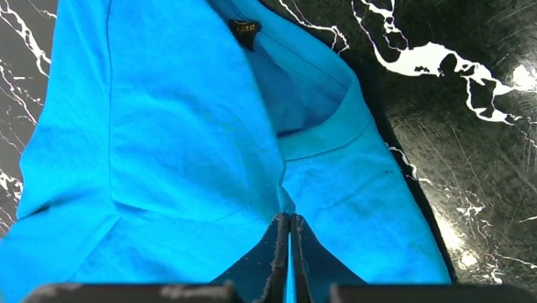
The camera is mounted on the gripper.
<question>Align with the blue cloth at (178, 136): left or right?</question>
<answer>left</answer>
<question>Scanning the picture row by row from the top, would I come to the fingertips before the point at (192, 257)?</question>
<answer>yes</answer>
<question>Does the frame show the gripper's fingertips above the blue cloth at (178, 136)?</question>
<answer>no</answer>
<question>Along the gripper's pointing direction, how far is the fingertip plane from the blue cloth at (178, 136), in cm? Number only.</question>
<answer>9.4</answer>
